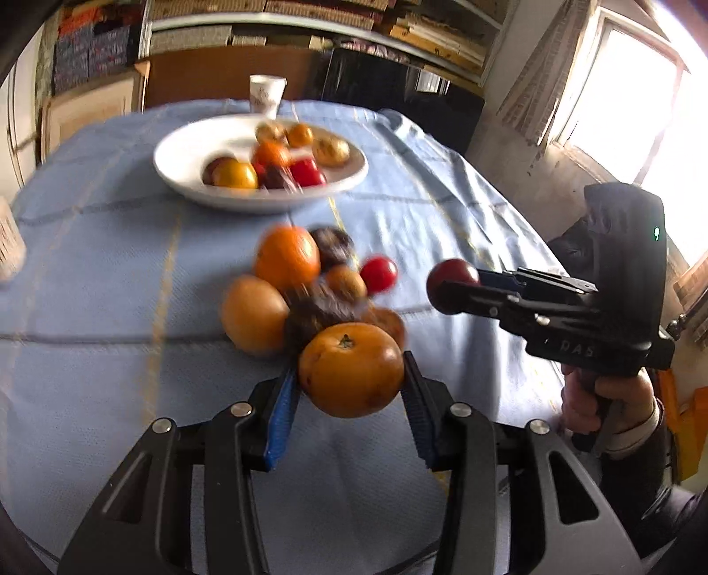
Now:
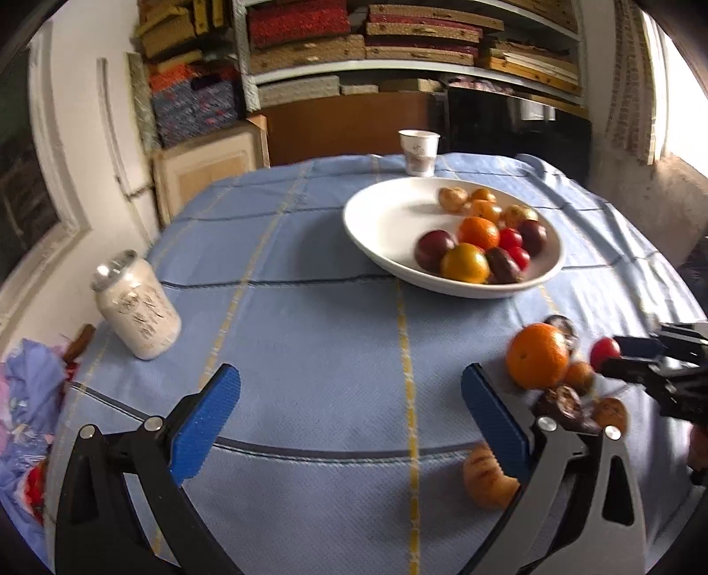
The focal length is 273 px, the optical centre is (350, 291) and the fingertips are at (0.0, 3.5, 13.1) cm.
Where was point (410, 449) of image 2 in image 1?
[153, 335]
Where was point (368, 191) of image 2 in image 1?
[191, 127]
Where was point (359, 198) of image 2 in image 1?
[180, 132]
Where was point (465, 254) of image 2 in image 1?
[234, 168]
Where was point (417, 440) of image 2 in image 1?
[162, 328]
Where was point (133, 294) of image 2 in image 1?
out of view
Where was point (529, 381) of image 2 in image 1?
[268, 280]
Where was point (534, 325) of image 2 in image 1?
[277, 228]
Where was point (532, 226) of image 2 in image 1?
[332, 152]
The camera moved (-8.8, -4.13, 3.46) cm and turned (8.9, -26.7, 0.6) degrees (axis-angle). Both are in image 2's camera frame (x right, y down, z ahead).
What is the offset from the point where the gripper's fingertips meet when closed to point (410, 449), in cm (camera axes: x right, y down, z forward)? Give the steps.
Match in image 1: (153, 335)
Lens distortion: too large to triangulate
Depth by eye ≈ 14.5 cm
Right of the camera ≈ 3.7 cm
Down from the camera ≈ 9.7 cm
Offset = (right, down, depth) - fingertips = (3.7, 9.7, 14.5) - (0.0, 3.5, 13.1) = (3.7, 6.2, 1.4) cm
Is that point where the fingertips would close? no
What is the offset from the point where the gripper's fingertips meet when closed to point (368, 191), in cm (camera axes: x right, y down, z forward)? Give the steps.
Match in image 1: (191, 127)
Lens distortion: too large to triangulate
Depth by eye ≈ 34.0 cm
Right of the camera ≈ 2.4 cm
Down from the camera ≈ -13.1 cm
Offset = (right, down, depth) - fingertips = (2.4, -13.1, 34.0) - (0.0, 3.5, 13.1) = (2.4, -16.6, 20.9) cm
Is that point where the fingertips would close? no
